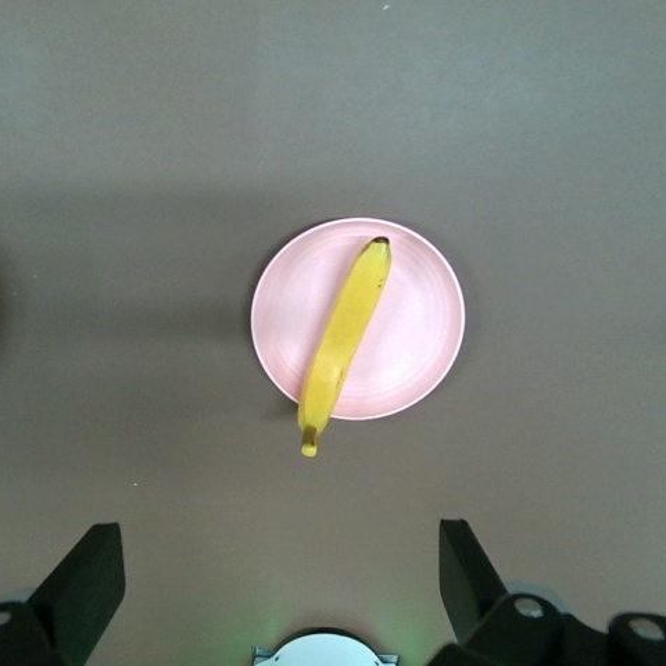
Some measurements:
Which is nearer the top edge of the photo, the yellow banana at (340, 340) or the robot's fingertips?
the yellow banana at (340, 340)

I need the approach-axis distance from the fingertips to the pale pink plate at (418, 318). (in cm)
35.3 centimeters

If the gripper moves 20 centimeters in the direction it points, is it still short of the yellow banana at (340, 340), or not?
yes

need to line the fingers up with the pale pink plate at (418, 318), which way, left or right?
right

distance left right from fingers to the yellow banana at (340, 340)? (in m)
right 0.036 meters

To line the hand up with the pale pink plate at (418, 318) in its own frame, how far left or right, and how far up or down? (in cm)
right 11.0 centimeters / up 3.5 centimeters

